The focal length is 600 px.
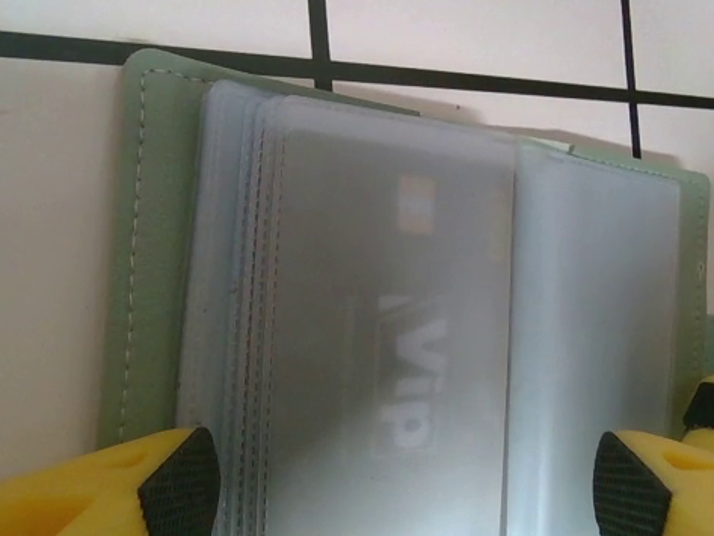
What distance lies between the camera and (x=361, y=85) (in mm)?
122

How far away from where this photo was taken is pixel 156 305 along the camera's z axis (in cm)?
10.1

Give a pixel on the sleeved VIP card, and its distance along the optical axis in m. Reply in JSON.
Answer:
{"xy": [400, 375], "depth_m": 0.114}

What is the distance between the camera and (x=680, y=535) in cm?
6.7

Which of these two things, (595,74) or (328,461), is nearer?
(328,461)

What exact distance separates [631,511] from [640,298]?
87 mm

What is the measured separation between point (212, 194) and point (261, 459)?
0.045 meters

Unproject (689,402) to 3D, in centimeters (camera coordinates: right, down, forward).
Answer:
(9.7, 3.9, 17.0)

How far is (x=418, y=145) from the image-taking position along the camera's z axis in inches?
4.59

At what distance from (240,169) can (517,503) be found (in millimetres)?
93

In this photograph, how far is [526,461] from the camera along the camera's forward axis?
133mm

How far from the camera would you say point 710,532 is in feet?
0.200

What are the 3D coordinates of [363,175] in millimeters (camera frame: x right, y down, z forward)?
(1, -17, 110)

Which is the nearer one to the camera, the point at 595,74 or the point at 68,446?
the point at 68,446

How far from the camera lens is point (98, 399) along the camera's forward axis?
9.9 centimetres

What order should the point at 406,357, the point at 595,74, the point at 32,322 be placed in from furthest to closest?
the point at 595,74 > the point at 406,357 > the point at 32,322

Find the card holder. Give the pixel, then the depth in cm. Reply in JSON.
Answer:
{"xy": [136, 254], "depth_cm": 10.0}

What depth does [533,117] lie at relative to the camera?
0.478ft

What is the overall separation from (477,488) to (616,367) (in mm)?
52
